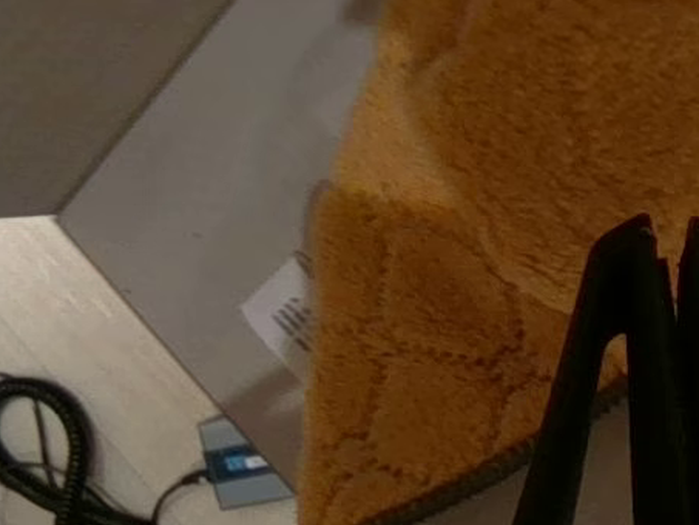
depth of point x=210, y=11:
10.0 inches
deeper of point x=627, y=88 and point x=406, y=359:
Point x=406, y=359
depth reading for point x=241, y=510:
44.6 inches
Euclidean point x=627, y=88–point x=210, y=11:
5.0 inches
